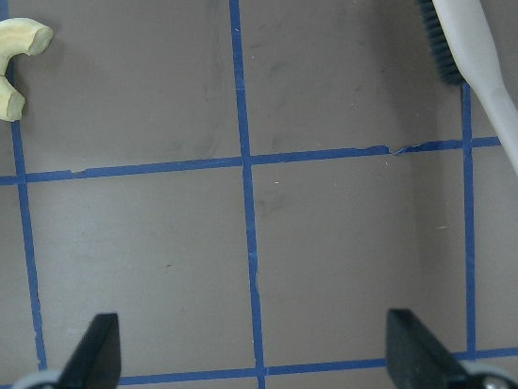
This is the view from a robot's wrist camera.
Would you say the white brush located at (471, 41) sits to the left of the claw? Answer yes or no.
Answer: no
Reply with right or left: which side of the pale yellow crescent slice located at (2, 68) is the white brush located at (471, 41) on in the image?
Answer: right
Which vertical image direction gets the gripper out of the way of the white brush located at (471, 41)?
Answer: down
